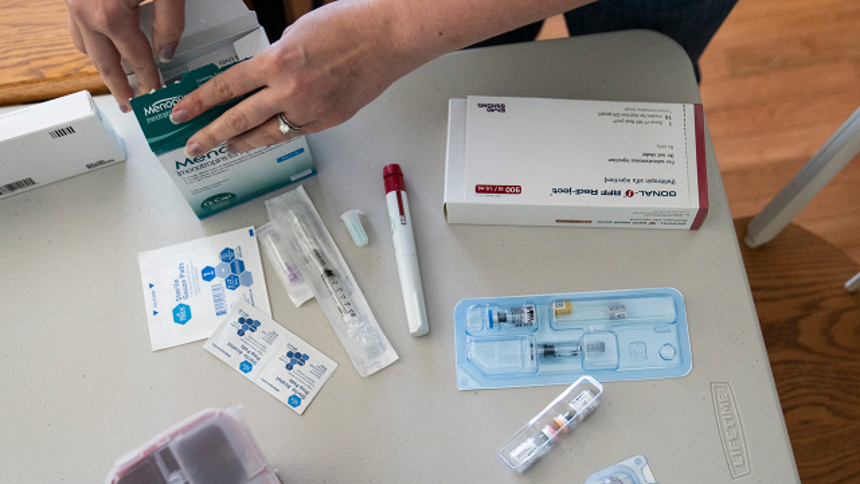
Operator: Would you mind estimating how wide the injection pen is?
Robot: The injection pen has a width of 1.7cm.
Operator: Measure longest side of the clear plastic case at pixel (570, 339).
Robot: The span of the clear plastic case at pixel (570, 339) along its longest direction is 18.9cm.
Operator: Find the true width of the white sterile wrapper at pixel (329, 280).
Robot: The white sterile wrapper at pixel (329, 280) has a width of 3.6cm.
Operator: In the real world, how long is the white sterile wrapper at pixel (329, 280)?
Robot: Judging from the image, the white sterile wrapper at pixel (329, 280) is about 17.2cm long.
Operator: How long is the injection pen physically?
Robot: In real life, the injection pen is about 14.8cm long.
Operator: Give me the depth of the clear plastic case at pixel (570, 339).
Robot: The clear plastic case at pixel (570, 339) appears at a camera distance of 66.6cm.
